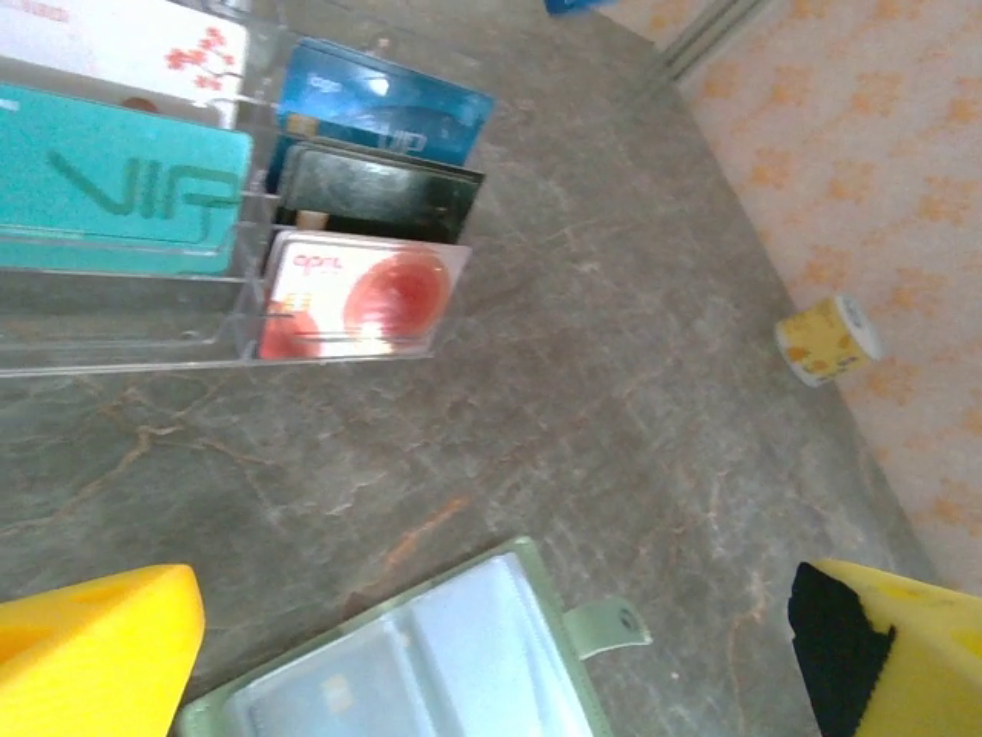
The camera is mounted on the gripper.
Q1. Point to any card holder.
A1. x=415, y=660

